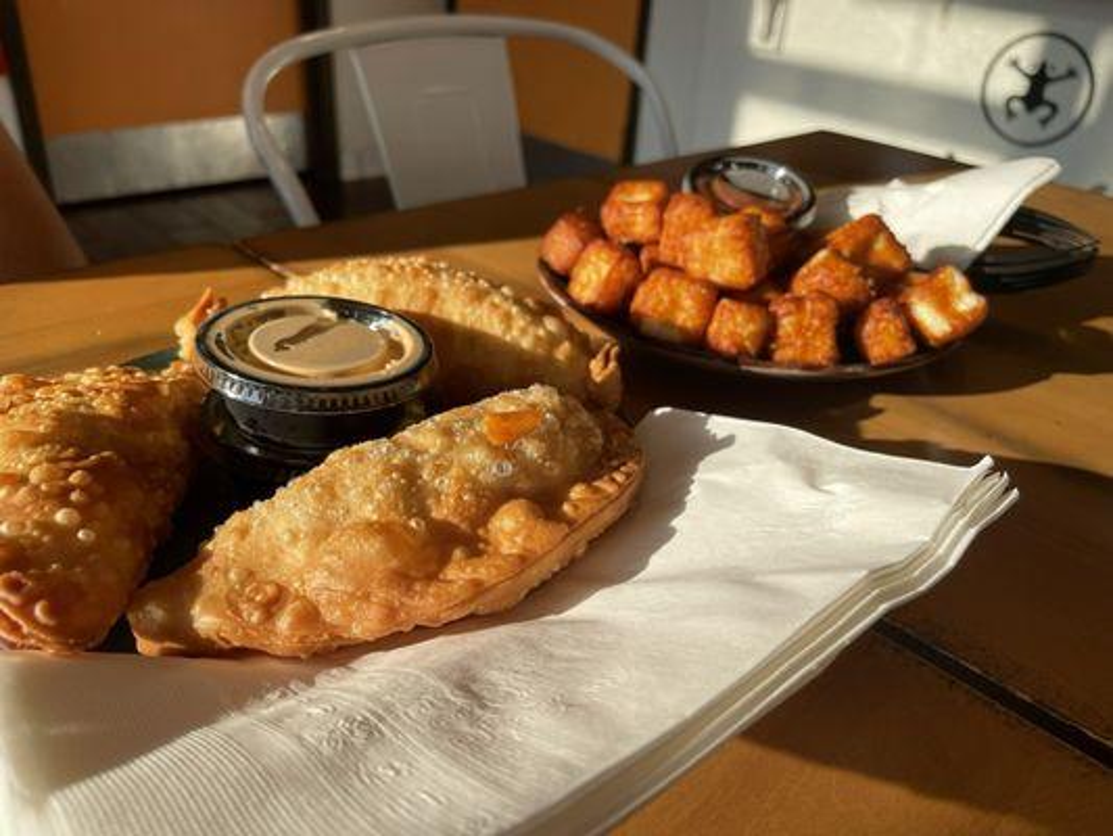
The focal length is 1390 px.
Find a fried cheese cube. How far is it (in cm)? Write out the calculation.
Location: (944, 306)
Opposite edges: (901, 302), (988, 310)
Size in pixels = sqrt((988 - 901)^2 + (310 - 302)^2) = 87 px
True size ≈ 3.5 cm
Distance from the camera = focal length * true size / size in pixels = 1390 * 3.5 / 87 = 55.9 cm
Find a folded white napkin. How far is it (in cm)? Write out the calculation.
Location: (942, 207)
Opposite edges: (817, 224), (1053, 178)
Size in pixels = sqrt((1053 - 817)^2 + (224 - 178)^2) = 240 px
True size ≈ 10.9 cm
Distance from the camera = focal length * true size / size in pixels = 1390 * 10.9 / 240 = 63.1 cm
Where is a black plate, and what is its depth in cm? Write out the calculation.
Location: (721, 362)
Opposite edges: (550, 295), (946, 354)
Size in pixels = sqrt((946 - 550)^2 + (354 - 295)^2) = 400 px
True size ≈ 15.6 cm
Distance from the camera = focal length * true size / size in pixels = 1390 * 15.6 / 400 = 54.2 cm
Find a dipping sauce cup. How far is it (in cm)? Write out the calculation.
Location: (308, 381)
Opposite edges: (205, 404), (433, 354)
Size in pixels = sqrt((433 - 205)^2 + (404 - 354)^2) = 233 px
True size ≈ 7.3 cm
Distance from the camera = focal length * true size / size in pixels = 1390 * 7.3 / 233 = 43.5 cm
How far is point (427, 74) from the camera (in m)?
0.895
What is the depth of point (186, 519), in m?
0.435
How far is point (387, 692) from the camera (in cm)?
36.1
